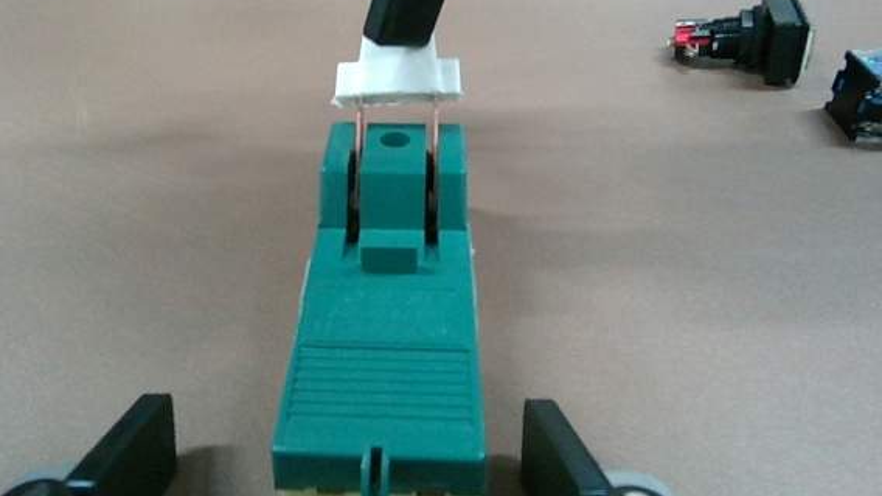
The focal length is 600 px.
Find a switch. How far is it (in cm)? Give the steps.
Position in the image: (387, 341)
Edges: (297, 325), (475, 325)
Apparent span = 475 - 297 = 178 px
True span ≈ 4.2 cm
Depth = focal length * true span / apparent span = 600 * 4.2 / 178 = 14.2 cm
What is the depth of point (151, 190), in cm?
24.2
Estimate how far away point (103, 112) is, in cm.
29.4
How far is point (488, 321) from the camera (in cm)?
18.4
